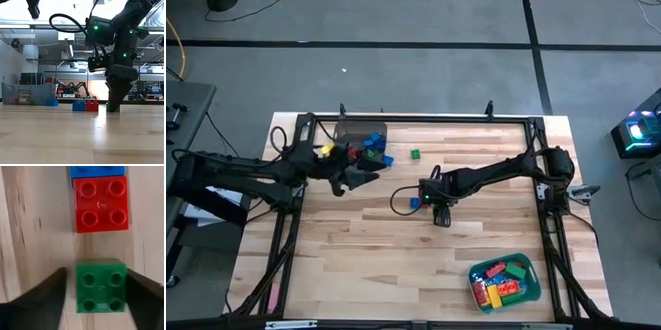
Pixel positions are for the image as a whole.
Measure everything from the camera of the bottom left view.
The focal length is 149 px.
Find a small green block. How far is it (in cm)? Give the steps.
Position in the image: (101, 285)
Edge pixels: (76, 286), (125, 286)
Apparent span = 125 - 76 = 49 px
True span ≈ 3.1 cm
Depth = focal length * true span / apparent span = 149 * 3.1 / 49 = 9.4 cm
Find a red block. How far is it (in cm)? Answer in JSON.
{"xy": [101, 204], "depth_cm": 8.5}
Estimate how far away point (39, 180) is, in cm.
10.0
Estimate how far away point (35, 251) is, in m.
0.106
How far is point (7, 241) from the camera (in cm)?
10.5
